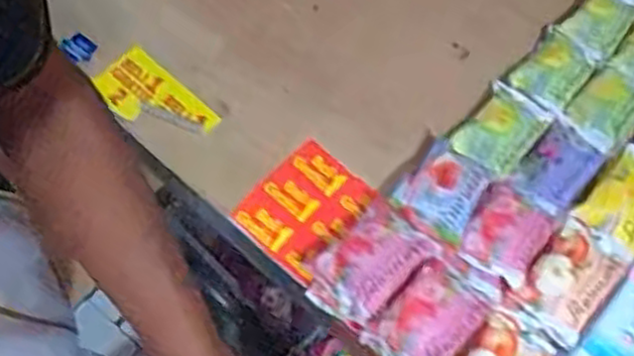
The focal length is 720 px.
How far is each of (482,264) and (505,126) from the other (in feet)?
0.513

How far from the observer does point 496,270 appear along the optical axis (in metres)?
0.623

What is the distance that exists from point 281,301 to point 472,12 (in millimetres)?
565

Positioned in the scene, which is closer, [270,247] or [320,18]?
[270,247]

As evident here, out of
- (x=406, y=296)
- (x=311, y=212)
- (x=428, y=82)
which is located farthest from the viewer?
(x=428, y=82)

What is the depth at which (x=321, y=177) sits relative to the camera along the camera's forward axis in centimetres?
68.4

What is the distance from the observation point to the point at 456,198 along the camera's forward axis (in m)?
0.634

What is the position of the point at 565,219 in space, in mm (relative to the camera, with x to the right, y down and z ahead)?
(225, 38, 654)

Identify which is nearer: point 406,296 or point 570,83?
point 406,296

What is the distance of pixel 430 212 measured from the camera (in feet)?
2.061

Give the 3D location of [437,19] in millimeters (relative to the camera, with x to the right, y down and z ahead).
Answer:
(130, -171, 777)

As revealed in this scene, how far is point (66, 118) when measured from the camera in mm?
457

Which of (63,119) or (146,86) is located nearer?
(63,119)

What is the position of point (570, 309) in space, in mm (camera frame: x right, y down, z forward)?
(215, 112, 608)

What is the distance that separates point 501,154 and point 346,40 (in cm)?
20.1

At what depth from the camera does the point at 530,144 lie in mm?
702

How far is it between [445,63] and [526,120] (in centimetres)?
10.3

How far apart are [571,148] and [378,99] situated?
196 millimetres

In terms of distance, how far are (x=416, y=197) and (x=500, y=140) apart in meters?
0.125

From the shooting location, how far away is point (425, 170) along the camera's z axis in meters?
0.649

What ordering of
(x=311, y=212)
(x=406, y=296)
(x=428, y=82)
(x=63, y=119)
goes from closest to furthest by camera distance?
(x=63, y=119) → (x=406, y=296) → (x=311, y=212) → (x=428, y=82)

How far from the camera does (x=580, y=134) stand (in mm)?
718

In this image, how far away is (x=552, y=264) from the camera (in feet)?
2.032
